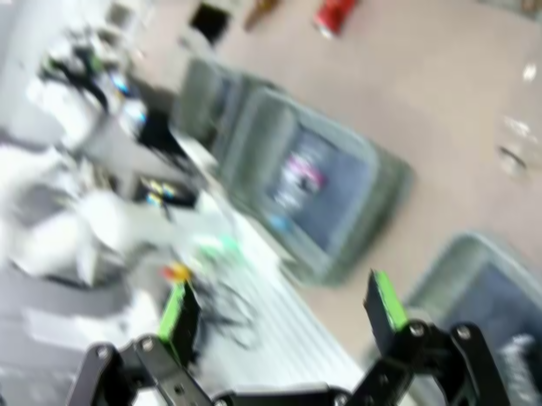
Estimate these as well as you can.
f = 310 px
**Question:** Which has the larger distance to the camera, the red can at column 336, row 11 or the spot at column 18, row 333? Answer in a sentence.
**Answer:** The spot at column 18, row 333 is more distant.

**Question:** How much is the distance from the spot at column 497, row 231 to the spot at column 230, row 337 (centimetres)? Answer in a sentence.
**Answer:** I get 78 cm.

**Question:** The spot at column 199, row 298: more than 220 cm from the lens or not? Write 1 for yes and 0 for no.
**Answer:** 0

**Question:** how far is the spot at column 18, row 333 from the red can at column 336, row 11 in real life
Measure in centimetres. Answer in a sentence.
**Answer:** I'd say 326 cm.

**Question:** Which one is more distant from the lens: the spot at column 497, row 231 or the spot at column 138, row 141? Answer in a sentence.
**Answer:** I think the spot at column 138, row 141.

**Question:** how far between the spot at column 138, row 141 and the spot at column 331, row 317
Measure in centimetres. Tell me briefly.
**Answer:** 156 cm

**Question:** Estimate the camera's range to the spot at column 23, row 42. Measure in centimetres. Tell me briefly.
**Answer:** Approximately 343 cm.

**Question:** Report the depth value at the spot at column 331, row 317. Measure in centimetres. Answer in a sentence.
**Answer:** I'd estimate 49 cm.

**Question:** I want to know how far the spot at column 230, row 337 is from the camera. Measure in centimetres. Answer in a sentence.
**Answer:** It's roughly 88 cm from the lens.

